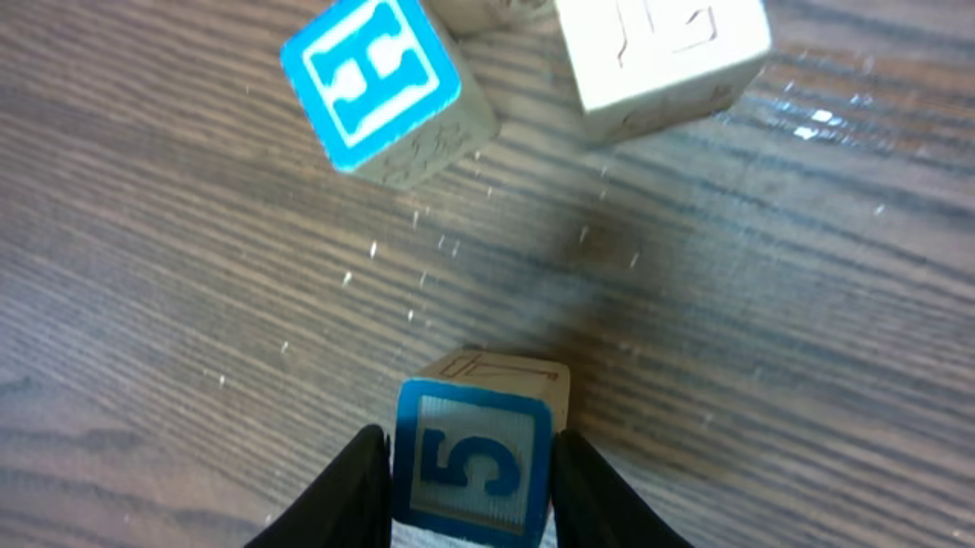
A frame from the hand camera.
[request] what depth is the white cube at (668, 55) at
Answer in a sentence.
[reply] The white cube at (668, 55) lies at roughly 81 millimetres from the camera.
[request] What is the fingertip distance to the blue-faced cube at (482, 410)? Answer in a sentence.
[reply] Measured from the fingertips, the blue-faced cube at (482, 410) is 15 millimetres away.
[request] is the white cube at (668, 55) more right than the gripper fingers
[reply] Yes.
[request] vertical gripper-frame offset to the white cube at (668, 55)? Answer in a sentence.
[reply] Aligning the fingers with the white cube at (668, 55), as seen in the wrist camera, takes a vertical move of 70 millimetres up.
